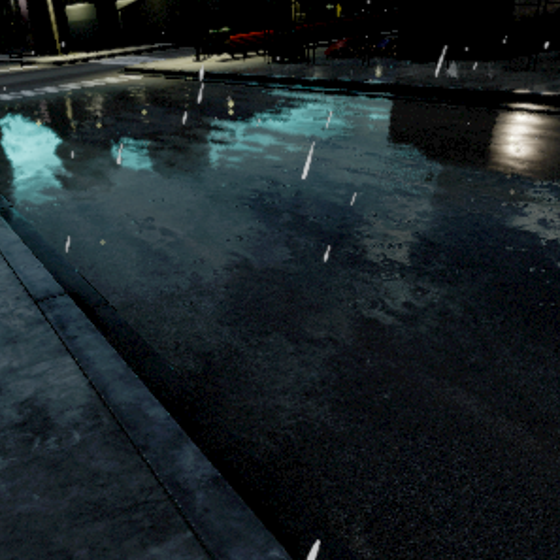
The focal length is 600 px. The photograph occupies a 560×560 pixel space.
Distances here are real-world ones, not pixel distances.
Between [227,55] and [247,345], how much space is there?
105 ft

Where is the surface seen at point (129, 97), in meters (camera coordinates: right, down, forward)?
(-5.82, -6.65, 23.96)

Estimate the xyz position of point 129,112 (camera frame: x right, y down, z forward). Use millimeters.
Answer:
(-4891, -5136, 20077)

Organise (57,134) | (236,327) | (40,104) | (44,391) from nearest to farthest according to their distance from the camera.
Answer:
(44,391) < (236,327) < (57,134) < (40,104)

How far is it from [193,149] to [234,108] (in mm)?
5548

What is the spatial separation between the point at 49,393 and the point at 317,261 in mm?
3741

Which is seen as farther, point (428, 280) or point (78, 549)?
point (428, 280)

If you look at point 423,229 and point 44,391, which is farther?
point 423,229

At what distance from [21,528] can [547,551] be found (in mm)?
2759

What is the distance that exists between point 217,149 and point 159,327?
827 cm

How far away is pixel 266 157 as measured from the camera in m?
12.4

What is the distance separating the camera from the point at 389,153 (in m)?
11.8

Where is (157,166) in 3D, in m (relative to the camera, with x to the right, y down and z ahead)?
(-2.48, -2.14, 12.35)

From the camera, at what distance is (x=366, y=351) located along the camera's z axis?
5139mm

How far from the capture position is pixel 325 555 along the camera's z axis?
2.98 meters

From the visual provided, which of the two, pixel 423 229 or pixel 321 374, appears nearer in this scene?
pixel 321 374

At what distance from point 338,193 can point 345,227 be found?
63.4 inches

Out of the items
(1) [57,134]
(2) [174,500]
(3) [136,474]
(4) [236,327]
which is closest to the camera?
(2) [174,500]

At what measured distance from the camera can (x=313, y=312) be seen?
232 inches

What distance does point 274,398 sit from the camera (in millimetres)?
4506

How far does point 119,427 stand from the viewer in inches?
148

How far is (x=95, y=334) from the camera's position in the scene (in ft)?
16.3

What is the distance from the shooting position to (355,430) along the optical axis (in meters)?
4.11
